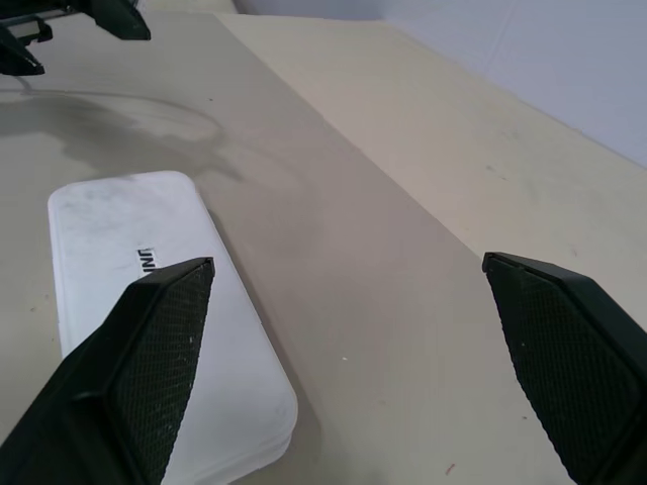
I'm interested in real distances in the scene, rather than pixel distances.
distance from the spot at (447, 224) to the spot at (640, 274) is roughly 162 mm
The estimated depth of the spot at (627, 154) from the camera is 511 mm.
Depth comparison of the spot at (447, 224) and the spot at (599, 303): the farther is the spot at (447, 224).
Between the spot at (599, 303) and the spot at (627, 154), the distance is 580 mm.
The camera's distance to the spot at (134, 434) comes out to 61 mm.
The camera sees the spot at (516, 17) at a depth of 575 mm.
From where the picture was taken, the spot at (640, 274) is about 321 mm away.
The picture puts the spot at (97, 194) at a depth of 239 mm.
